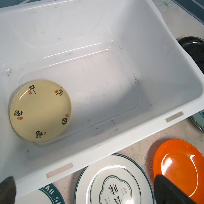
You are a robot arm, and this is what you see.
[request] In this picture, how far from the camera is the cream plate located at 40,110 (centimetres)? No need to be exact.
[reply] Its depth is about 36 cm.
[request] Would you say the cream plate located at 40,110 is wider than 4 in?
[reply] yes
